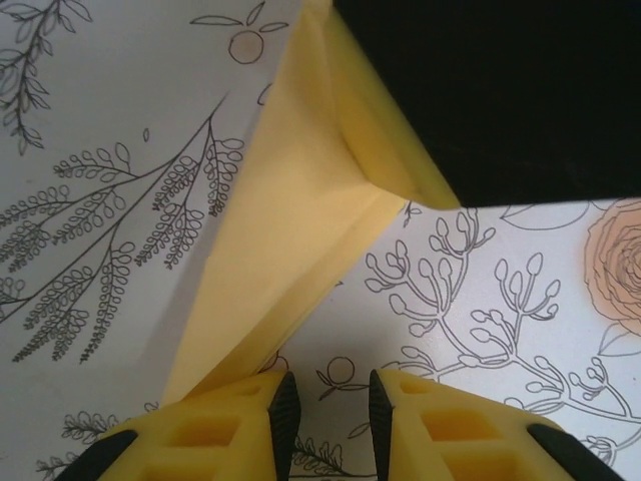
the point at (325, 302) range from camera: 9.5 cm.
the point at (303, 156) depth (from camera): 8.9 cm.
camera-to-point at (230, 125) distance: 9.2 cm.
